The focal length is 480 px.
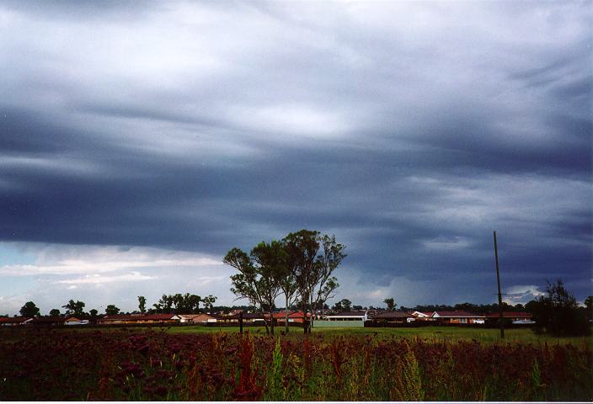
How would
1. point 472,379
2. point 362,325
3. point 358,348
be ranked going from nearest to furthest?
point 472,379 < point 358,348 < point 362,325

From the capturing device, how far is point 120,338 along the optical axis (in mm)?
8953

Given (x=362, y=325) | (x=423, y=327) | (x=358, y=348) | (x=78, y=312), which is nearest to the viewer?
(x=358, y=348)

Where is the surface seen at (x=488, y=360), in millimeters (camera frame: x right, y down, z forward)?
(3810, 3157, 9516)

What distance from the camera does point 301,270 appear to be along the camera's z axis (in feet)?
178

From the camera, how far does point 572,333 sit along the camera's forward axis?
11.8m

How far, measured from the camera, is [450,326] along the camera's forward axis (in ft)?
189

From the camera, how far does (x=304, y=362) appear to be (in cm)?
881

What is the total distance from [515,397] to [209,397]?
4.66 metres

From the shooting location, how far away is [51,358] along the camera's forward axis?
24.9 feet

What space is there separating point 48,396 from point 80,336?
3.30 m

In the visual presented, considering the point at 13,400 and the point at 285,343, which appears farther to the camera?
the point at 285,343

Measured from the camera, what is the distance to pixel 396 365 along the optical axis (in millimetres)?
9781

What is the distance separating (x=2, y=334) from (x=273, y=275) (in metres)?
40.2

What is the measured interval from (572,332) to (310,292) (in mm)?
44104

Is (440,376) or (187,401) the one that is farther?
(440,376)

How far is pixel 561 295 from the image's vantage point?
18734mm

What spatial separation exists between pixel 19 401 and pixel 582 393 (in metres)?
8.37

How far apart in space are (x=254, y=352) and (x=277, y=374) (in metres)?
1.45

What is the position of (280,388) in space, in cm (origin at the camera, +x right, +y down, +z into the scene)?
(-24, 284, 728)

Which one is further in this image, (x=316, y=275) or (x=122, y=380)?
(x=316, y=275)

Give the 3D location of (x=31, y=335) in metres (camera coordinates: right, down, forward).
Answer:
(-5.24, 2.64, 9.46)

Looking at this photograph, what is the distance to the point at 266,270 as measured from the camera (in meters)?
49.2
